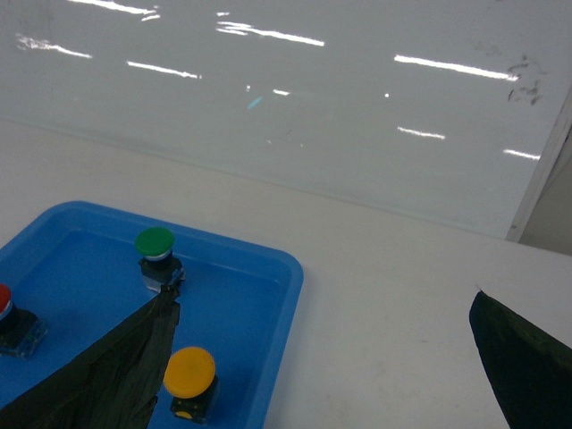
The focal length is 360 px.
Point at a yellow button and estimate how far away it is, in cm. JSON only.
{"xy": [189, 372], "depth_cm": 26.3}
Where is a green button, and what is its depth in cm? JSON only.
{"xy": [154, 242], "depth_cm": 34.8}
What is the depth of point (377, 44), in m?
0.482
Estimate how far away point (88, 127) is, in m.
0.622
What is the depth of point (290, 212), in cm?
51.6
